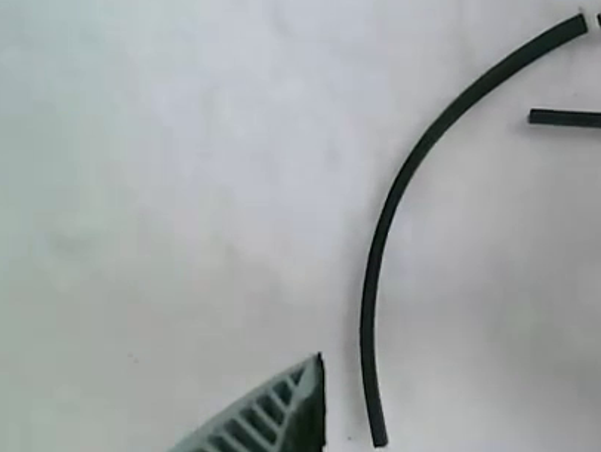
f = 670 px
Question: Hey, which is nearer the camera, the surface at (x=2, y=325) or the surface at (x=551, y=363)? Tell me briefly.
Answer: The surface at (x=551, y=363), by the look of it.

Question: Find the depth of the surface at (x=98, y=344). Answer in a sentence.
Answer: It's 0.180 meters away.

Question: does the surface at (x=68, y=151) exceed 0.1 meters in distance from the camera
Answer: Yes

